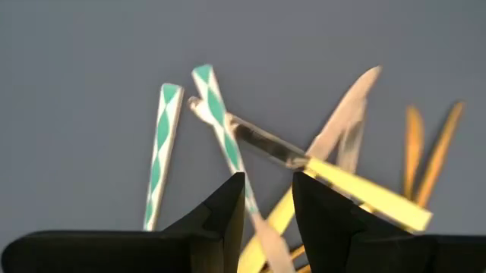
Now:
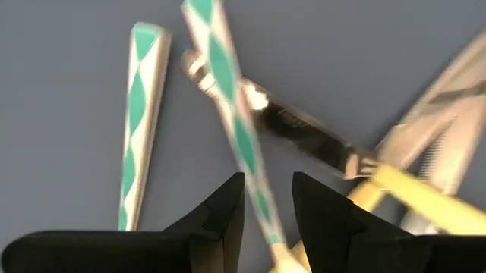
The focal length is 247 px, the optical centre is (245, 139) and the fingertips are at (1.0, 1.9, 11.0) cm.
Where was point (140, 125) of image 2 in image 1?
[165, 143]
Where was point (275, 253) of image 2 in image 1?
[255, 223]
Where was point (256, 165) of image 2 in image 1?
[239, 165]
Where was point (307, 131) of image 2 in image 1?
[266, 141]
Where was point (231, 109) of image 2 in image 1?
[221, 130]
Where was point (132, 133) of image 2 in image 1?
[159, 149]
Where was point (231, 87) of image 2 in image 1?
[221, 118]
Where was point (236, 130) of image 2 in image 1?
[225, 143]
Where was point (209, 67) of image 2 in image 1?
[207, 107]
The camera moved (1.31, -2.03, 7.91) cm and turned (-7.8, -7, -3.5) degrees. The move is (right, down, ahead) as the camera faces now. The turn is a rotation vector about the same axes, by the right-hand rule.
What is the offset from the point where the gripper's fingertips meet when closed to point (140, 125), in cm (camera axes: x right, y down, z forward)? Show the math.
In image 1: (165, 143)
Lens distortion: small
Without the rotation = (165, 143) rotated by (7.8, 7, 3.5) degrees = (198, 106)
Parallax in x = 198 - 140 = 58 px
Pixels from centre = 198 - 245 = -47 px
Depth = (focal length * move right - pixels from centre * move ahead) / parallax = (247 * 1.31 - (-47) * 7.91) / 58 = (323.57 - (-371.77)) / 58 = 695.34 / 58 = 12.0 cm
Right of the camera = (x - centre x) * depth / focal length = (140 - 245) * 12.0 / 247 = -5.1 cm
Down from the camera = (y - centre y) * depth / focal length = (125 - 139) * 12.0 / 247 = -0.7 cm
Offset = (right, down, depth) - fingertips = (-5.1, -0.7, 12.0) - (1.0, 1.9, 11.0) = (-6.1, -2.6, 1.0) cm
Would closing now pinch that exact spot? no
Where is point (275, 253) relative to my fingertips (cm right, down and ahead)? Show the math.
In image 1: (255, 223)
Lens distortion: small
Without the rotation = (255, 223) rotated by (7.8, 7, 3.5) degrees = (281, 189)
Parallax in y = 189 - 253 = -64 px
Pixels from centre = 189 - 139 = 50 px
Depth = (focal length * move down - pixels from centre * move ahead) / parallax = (247 * (-2.03) - 50 * 7.91) / (-64) = (-501.41 - 395.5) / (-64) = -896.91 / (-64) = 14.0 cm
Right of the camera = (x - centre x) * depth / focal length = (275 - 245) * 14.0 / 247 = 1.7 cm
Down from the camera = (y - centre y) * depth / focal length = (253 - 139) * 14.0 / 247 = 6.5 cm
Offset = (right, down, depth) - fingertips = (1.7, 6.5, 14.0) - (1.0, 1.9, 11.0) = (0.7, 4.6, 3.0) cm
Would closing now pinch that exact spot? no
